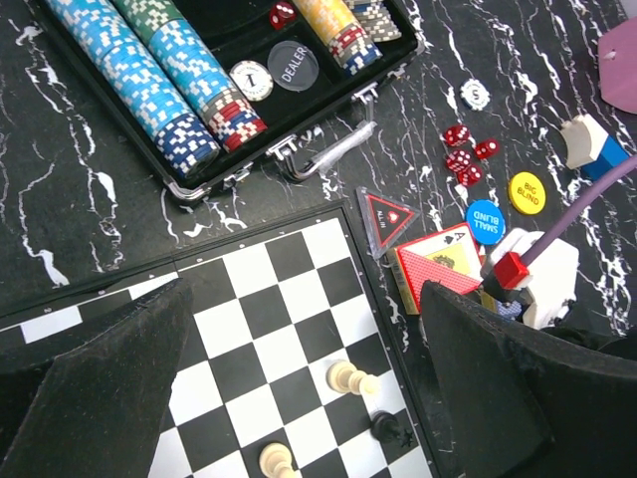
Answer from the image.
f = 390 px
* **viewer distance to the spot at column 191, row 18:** 13.6 inches.
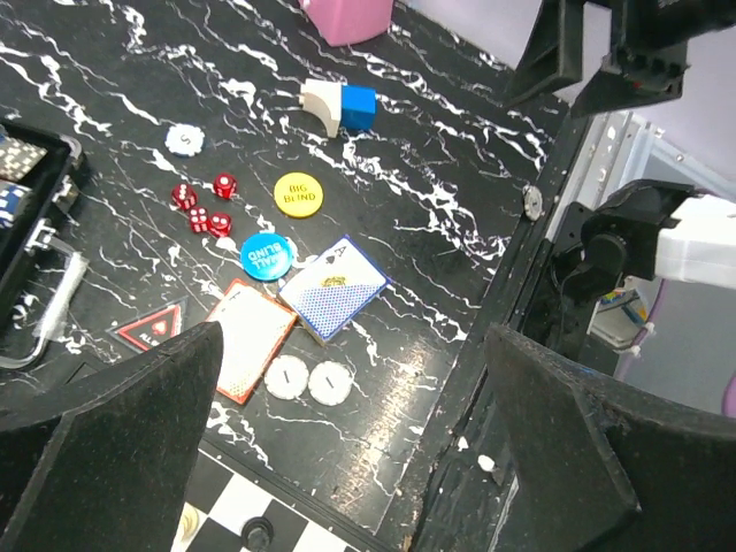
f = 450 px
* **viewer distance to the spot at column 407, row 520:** 15.6 inches.
